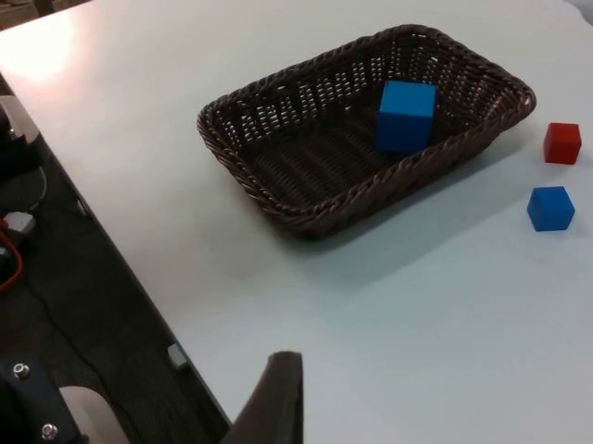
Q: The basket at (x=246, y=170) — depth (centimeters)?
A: Maybe 49.0 centimeters.
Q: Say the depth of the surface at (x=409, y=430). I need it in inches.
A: About 15.5 inches.
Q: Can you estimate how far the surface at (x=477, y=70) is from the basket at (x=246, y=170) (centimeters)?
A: About 27.5 centimeters, straight-line.
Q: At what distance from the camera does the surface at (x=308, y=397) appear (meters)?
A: I'd estimate 0.414 meters.
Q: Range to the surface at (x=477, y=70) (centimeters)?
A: Maybe 58.7 centimeters.
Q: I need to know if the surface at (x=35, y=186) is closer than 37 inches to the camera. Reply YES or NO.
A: NO.
